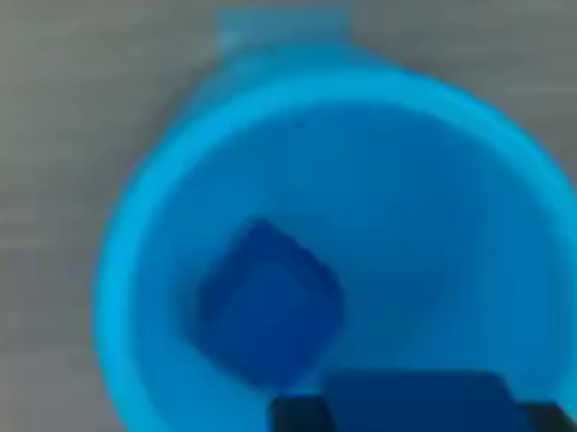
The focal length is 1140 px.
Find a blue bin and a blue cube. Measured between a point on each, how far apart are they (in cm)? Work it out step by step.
Blue bin: pixel (453, 235), depth ≈ 28.1 cm
Blue cube: pixel (269, 303), depth ≈ 26.8 cm
Gap across the image ≈ 4.8 cm
Depth gap = 28.1 - 26.8 = 1.3 cm
Total distance = √(gap across the image² + depth gap²) = √(4.8² + 1.3²) = 5.0 cm
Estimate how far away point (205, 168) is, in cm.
28.5
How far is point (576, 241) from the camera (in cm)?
22.1
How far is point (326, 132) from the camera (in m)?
0.29
